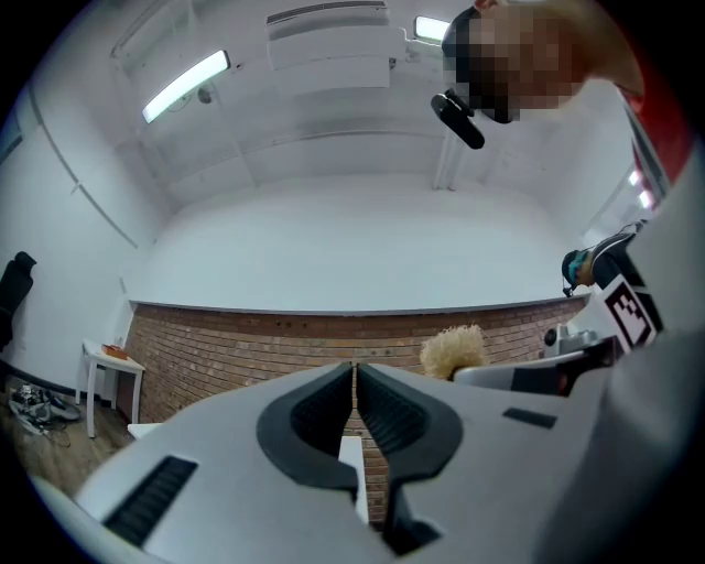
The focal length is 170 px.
I need to know which is nearer the camera, point <472, 241> or point <475, 303>.
1. point <475, 303>
2. point <472, 241>
1.
What's the z-distance of point <358, 201> from the camera?
1. 5.1 feet
2. 10.5 feet
3. 7.4 feet
1.
Give me the depth of point <241, 148>.
1. 5.0 feet
2. 3.3 feet
1.
Give me the depth of point <403, 258>.
1. 1.0 feet
2. 1.6 feet
3. 3.9 feet
4. 2.5 feet
3.
From the viewpoint of this shot, is point <480, 235> under 8.6 feet away?
1. Yes
2. No
1.
dist point <241, 148> to point <403, 258>?
1. 3.5 feet
2. 7.7 feet
2.
